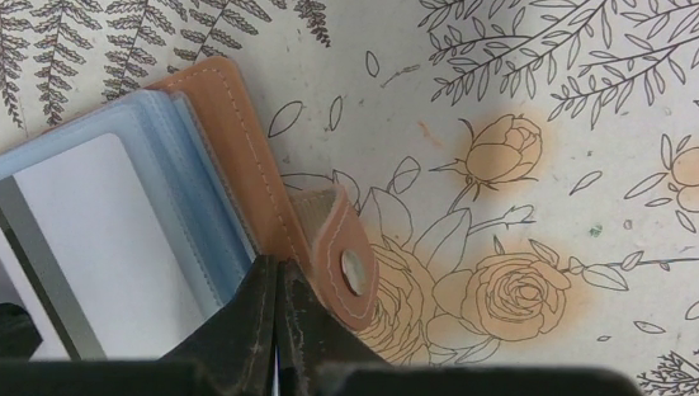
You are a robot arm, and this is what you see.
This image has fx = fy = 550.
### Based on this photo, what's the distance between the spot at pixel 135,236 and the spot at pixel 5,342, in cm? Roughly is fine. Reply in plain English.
The actual distance between the spot at pixel 135,236 and the spot at pixel 5,342 is close to 5 cm.

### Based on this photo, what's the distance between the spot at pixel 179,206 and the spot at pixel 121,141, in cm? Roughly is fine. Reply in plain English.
The actual distance between the spot at pixel 179,206 and the spot at pixel 121,141 is close to 2 cm.

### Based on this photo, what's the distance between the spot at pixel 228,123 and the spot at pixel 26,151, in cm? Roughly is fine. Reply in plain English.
The actual distance between the spot at pixel 228,123 and the spot at pixel 26,151 is close to 5 cm.

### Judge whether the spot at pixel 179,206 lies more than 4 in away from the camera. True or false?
true

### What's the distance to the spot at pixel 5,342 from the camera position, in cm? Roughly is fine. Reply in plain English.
The z-distance from the camera to the spot at pixel 5,342 is 14 cm.

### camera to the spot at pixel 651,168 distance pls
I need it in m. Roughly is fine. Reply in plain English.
The range from the camera to the spot at pixel 651,168 is 0.14 m.

